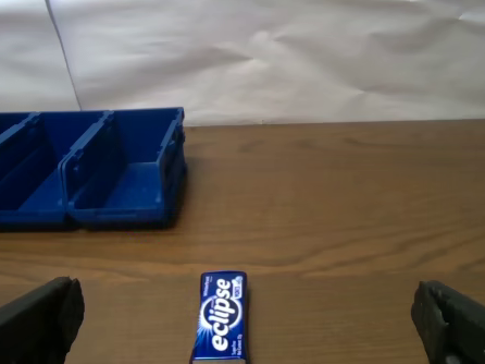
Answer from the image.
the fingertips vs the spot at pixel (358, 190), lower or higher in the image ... lower
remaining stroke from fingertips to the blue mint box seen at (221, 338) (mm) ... 88
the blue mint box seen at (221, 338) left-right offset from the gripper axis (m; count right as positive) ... -0.023
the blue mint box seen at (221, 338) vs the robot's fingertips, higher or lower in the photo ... lower
